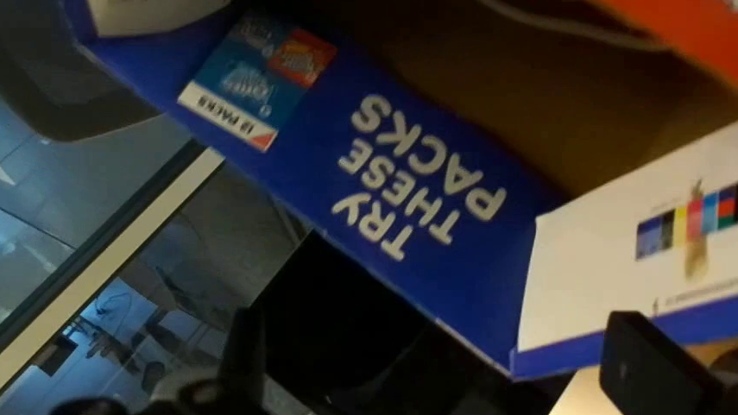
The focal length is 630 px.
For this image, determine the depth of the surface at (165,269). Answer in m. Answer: Approximately 3.278 m.
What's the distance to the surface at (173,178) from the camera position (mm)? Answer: Approximately 2611 mm.
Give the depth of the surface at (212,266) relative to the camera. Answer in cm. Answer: Approximately 332.8 cm.
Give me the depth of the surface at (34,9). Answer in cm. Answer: Approximately 52.3 cm.
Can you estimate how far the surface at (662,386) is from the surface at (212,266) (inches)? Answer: Approximately 131.0 in.
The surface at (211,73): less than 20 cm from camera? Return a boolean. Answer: False
